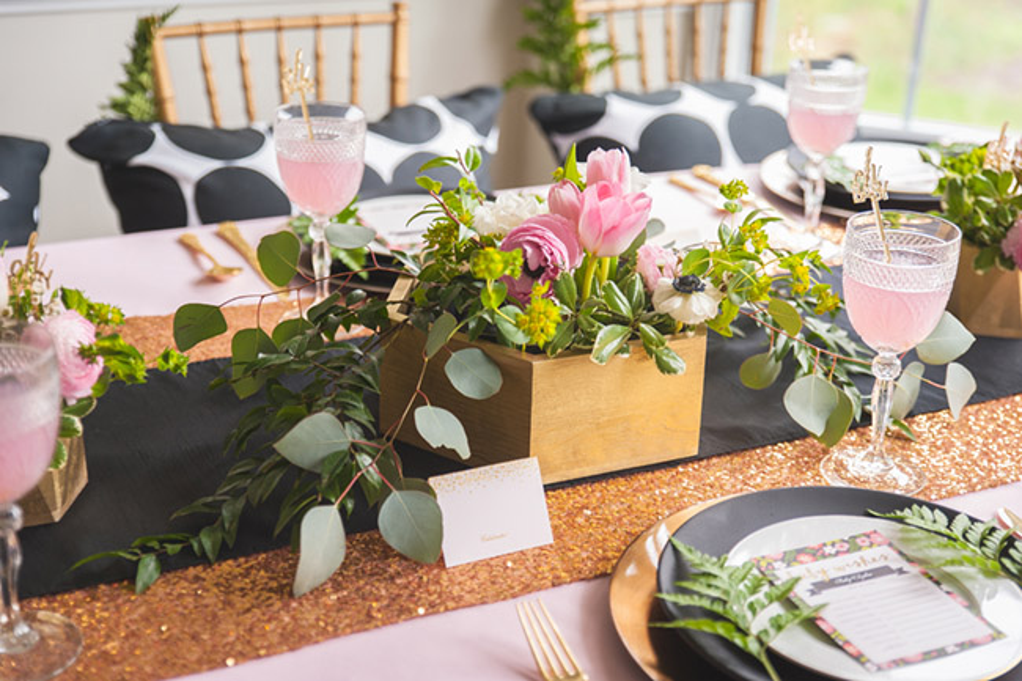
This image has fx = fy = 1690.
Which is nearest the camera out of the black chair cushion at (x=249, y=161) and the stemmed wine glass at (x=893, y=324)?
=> That would be the stemmed wine glass.
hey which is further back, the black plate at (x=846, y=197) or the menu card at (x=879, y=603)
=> The black plate.
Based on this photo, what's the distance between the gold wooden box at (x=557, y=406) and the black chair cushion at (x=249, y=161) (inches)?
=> Approximately 30.8 in.
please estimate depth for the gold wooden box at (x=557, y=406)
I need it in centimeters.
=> The depth is 106.3 cm.
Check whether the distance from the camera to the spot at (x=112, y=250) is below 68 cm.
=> no
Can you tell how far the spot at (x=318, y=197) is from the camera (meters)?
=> That's 1.323 m.
